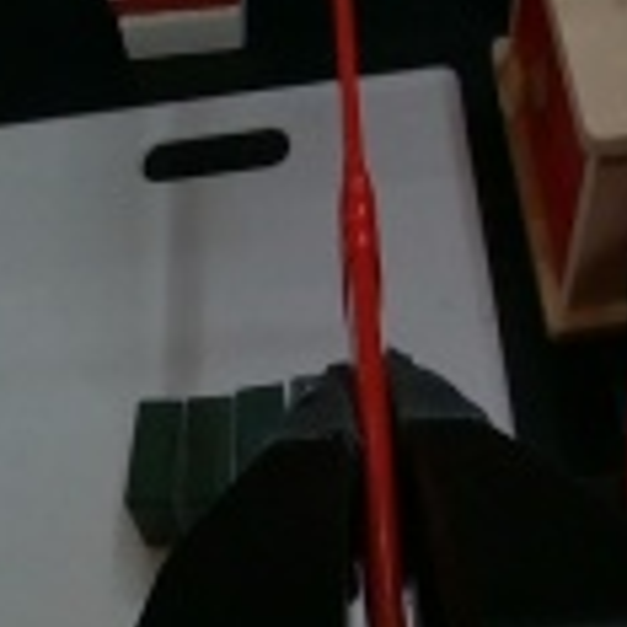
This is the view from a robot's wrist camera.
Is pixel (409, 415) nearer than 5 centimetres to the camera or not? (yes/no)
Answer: No
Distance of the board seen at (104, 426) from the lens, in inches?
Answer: 15.8
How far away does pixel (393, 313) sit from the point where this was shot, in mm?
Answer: 418
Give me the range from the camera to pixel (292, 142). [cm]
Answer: 46.8
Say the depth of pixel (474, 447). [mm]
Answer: 104
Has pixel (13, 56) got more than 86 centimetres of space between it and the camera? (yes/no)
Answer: No
